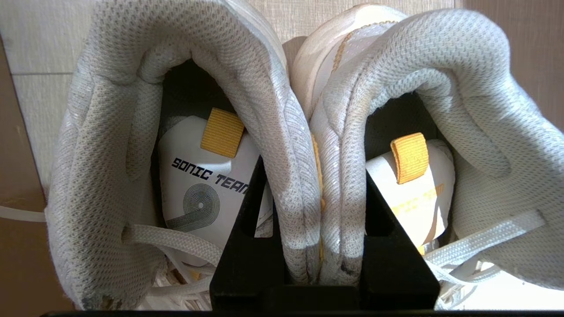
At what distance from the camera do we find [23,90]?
0.21m

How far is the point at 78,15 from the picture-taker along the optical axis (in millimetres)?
210

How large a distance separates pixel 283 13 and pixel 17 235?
26.8 centimetres

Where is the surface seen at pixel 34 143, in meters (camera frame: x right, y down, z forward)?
(-0.186, -0.011, 0.211)

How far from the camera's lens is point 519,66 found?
27.6 centimetres

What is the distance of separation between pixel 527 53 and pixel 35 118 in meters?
0.44

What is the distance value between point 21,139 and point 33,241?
77 millimetres

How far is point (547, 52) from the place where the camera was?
0.925ft

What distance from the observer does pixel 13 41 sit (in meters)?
0.20

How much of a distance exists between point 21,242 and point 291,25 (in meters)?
0.27

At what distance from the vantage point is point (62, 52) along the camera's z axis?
8.21 inches

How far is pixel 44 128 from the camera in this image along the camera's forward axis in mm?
211

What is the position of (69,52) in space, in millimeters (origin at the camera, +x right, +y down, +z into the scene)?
(-159, -79, 209)

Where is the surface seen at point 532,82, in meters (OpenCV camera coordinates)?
(0.250, -0.077, 0.281)

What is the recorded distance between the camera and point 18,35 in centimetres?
20.3

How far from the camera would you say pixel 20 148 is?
20.9 centimetres
